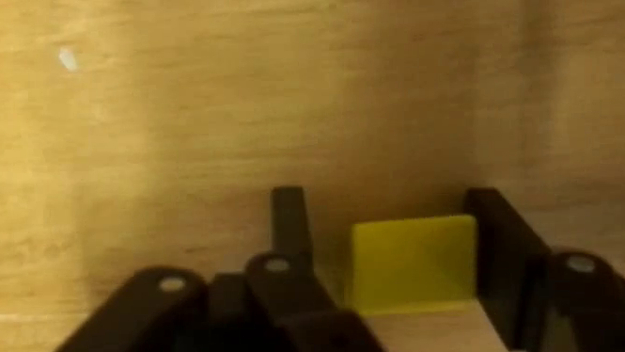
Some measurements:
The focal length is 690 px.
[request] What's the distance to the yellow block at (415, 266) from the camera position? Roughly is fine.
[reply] Estimated at 15 cm.
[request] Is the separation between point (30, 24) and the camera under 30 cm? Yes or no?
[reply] yes
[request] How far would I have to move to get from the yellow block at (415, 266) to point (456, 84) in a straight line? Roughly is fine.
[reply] That's roughly 4 cm.
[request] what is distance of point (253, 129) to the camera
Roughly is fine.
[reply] Roughly 16 cm from the viewpoint.
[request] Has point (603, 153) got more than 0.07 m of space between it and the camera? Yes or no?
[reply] yes
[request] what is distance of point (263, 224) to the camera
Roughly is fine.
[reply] I'd say 17 cm.
